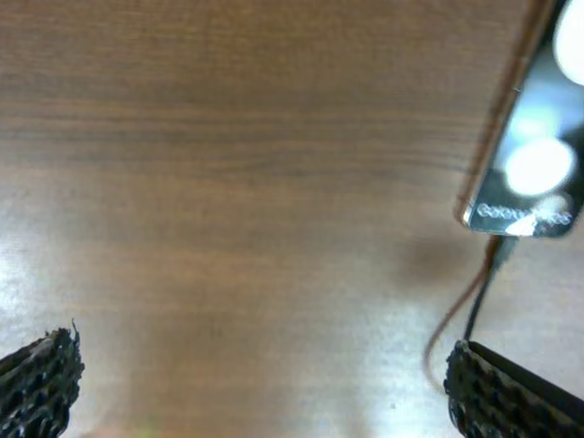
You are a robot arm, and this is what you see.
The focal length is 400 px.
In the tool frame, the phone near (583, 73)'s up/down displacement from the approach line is 5.2 cm up.
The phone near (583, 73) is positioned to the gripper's right.
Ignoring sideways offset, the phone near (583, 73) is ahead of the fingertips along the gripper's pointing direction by 14.1 cm.
